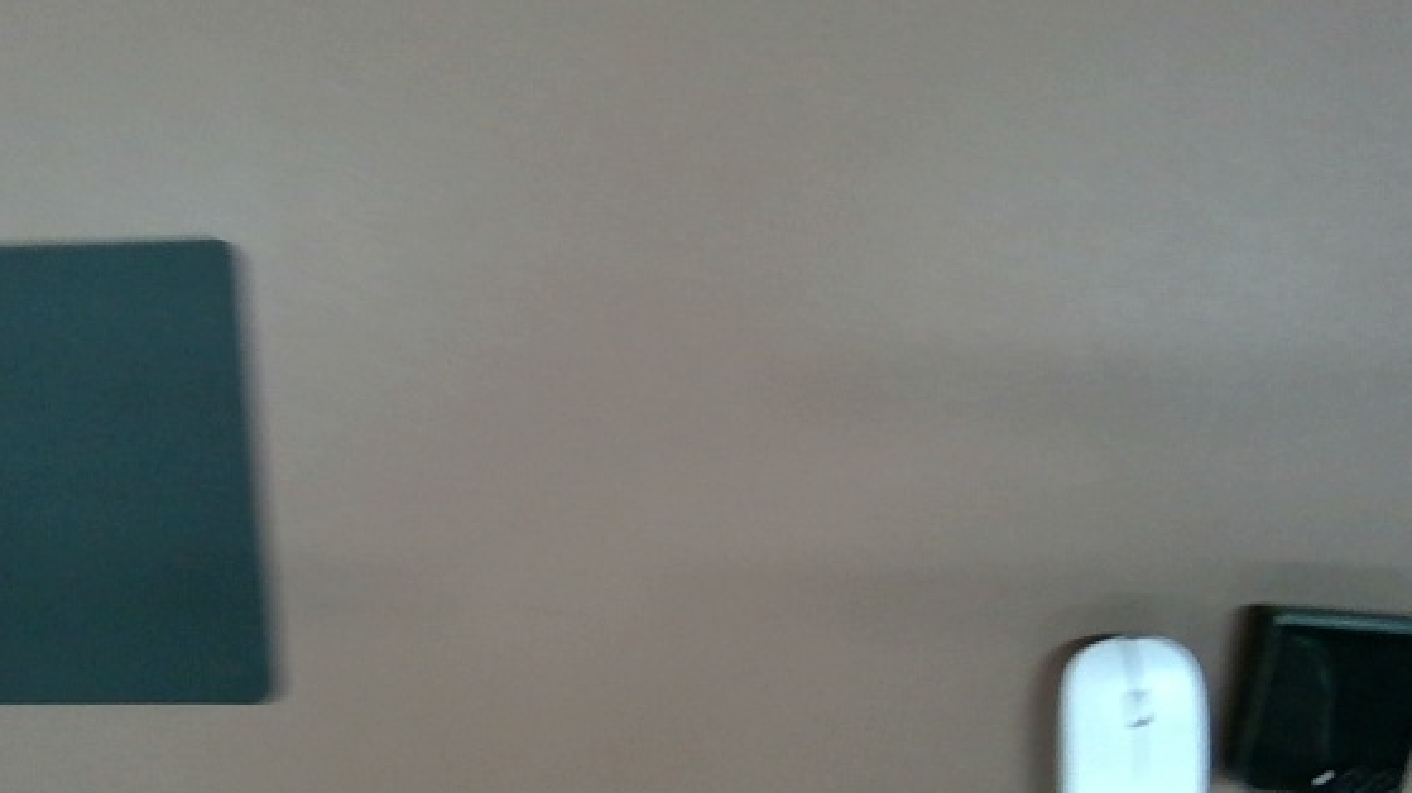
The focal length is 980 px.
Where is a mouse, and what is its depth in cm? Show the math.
Location: (1135, 710)
Opposite edges: (1059, 756), (1208, 756)
Apparent size = 1208 - 1059 = 149 px
True size ~ 6.3 cm
Distance = focal length * true size / apparent size = 980 * 6.3 / 149 = 41.4 cm
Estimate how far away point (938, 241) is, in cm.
40.2
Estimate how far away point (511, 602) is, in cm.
44.0
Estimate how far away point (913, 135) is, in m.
0.39
